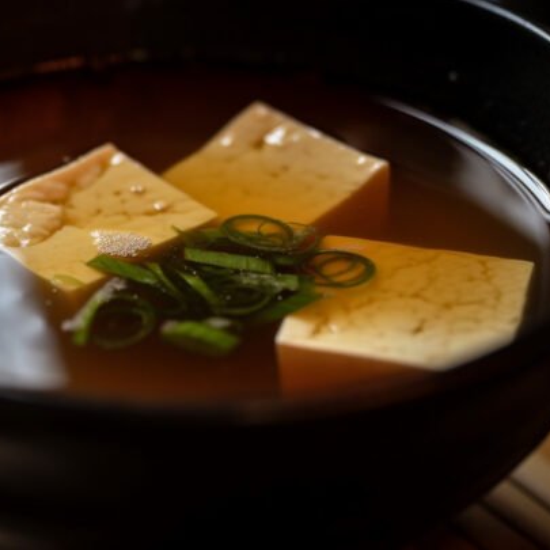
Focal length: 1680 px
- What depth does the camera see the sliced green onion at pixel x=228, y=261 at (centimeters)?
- 25.3 centimeters
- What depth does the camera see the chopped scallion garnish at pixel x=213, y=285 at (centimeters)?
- 25.0 centimeters
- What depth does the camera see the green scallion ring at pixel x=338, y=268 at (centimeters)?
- 25.2 centimeters
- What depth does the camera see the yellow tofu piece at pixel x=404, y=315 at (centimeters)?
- 23.8 centimeters
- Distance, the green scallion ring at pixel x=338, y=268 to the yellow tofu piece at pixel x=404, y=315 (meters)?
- 0.018 meters
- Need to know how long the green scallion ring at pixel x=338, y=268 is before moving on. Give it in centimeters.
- 1.1 centimeters
